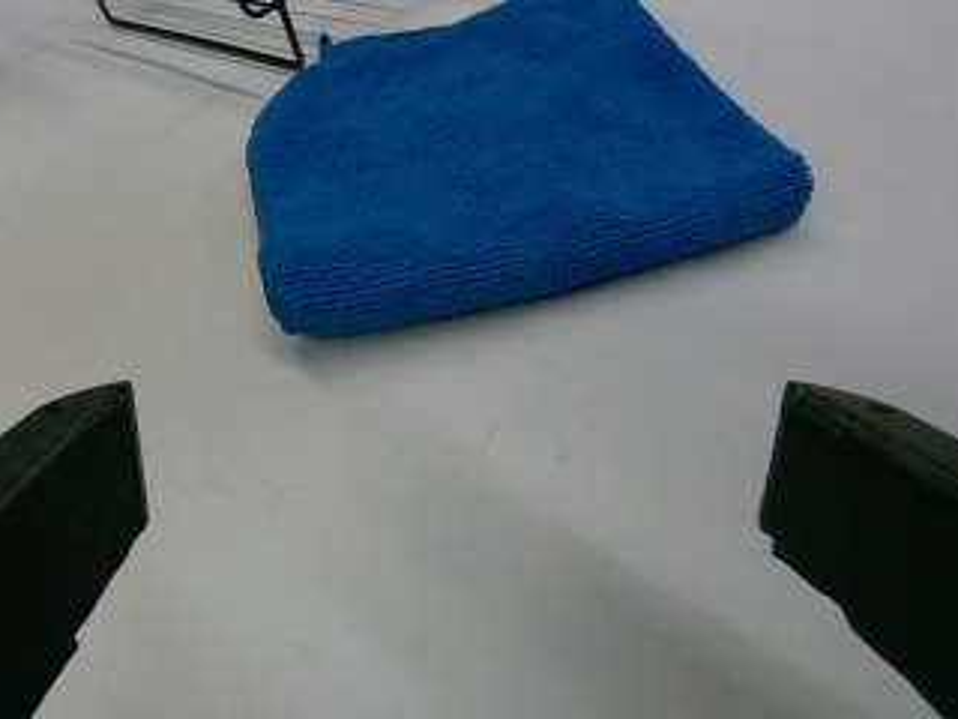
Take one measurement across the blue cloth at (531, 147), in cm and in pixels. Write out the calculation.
Physical size ≈ 16.4 cm
Edge pixels: (259, 214), (729, 99)
Size in the image = √((729 - 259)² + (214 - 99)²) = 484 px
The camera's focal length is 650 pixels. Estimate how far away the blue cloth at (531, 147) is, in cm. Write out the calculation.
Distance from the camera = focal length × physical size / size in the image = 650 × 16.4 / 484 = 22.0 cm
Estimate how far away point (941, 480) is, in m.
0.07
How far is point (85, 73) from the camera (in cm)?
38.5
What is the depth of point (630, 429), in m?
0.16
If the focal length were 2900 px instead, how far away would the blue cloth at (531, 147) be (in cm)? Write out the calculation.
Distance from the camera = focal length × physical size / size in the image = 2900 × 16.4 / 484 = 98.3 cm
